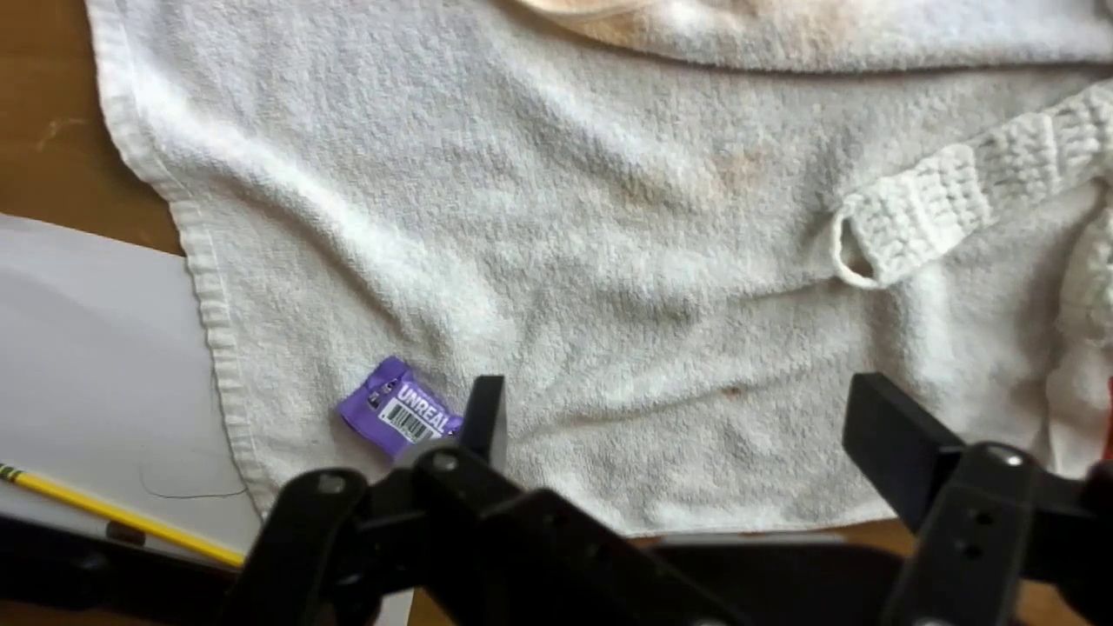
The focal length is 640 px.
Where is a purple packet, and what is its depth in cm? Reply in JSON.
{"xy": [391, 409], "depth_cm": 34.6}
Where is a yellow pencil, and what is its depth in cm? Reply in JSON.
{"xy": [131, 523], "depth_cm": 39.2}
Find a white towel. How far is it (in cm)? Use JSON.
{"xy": [609, 286], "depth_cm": 33.0}
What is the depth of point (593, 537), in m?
0.088
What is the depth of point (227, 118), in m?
0.320
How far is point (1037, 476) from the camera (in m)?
0.112
